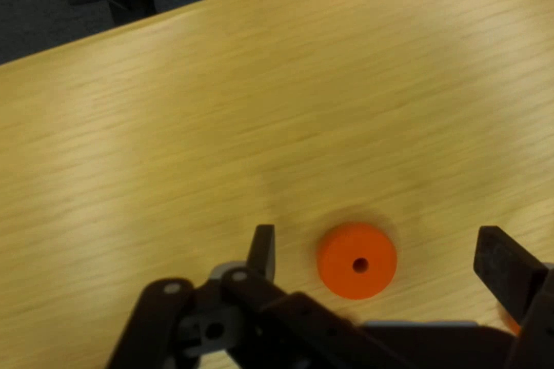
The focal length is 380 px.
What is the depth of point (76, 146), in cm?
16.4
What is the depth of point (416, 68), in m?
0.169
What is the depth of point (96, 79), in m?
0.159
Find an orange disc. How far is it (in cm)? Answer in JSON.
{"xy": [357, 255], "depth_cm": 17.3}
